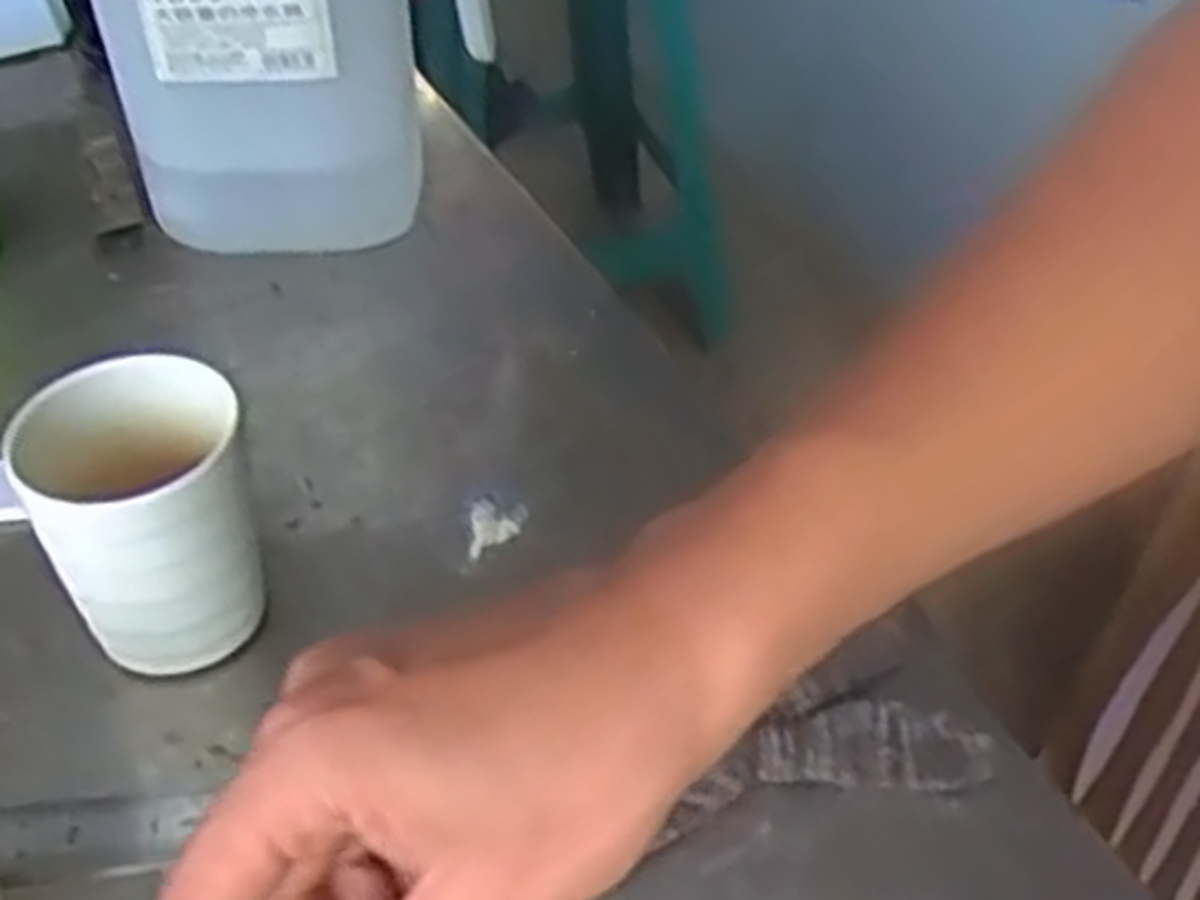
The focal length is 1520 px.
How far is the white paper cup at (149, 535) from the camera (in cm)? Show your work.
Edges: (139, 352), (139, 676)
Physical size: about 11.0 cm
Apparent size = 676 - 352 = 324 px
Distance = focal length * physical size / apparent size = 1520 * 11.0 / 324 = 51.6 cm
